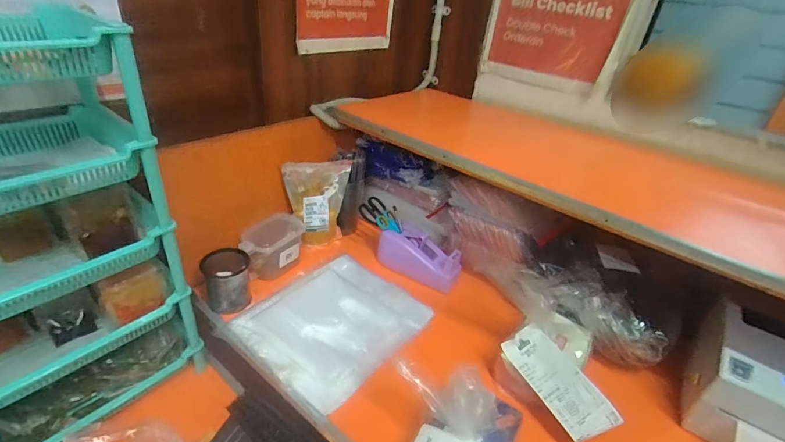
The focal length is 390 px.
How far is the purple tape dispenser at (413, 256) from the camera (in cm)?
91.8
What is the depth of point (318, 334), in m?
0.75
